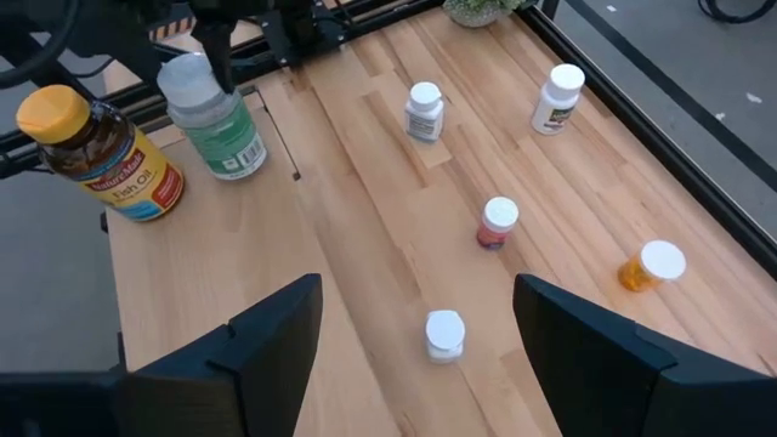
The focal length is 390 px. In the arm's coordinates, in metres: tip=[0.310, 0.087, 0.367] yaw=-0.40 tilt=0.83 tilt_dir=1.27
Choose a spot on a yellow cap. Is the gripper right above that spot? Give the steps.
Yellow cap: at (52, 114)
Where the gripper would land: (433, 385)
Offset right in the image: about -0.274 m
Offset up in the image: about 0.171 m
Image right, in the arm's axes = (cos(yaw), sin(yaw)) = (cos(-0.40), sin(-0.40)) = (0.921, -0.389)
Image up, in the arm's axes = (-sin(yaw), cos(yaw)) = (0.389, 0.921)
Move = offset right * image right + offset up * image up = -0.274 * (0.921, -0.389) + 0.171 * (0.389, 0.921) = (-0.186, 0.264) m
Goal = tip + move = (0.310, 0.087) + (-0.186, 0.264) = (0.124, 0.351) m
Length of the move = sqrt((-0.186)^2 + 0.264^2) = 0.323 m
Lined up (within 0.02 m)? 0.323 >= 0.02, so no
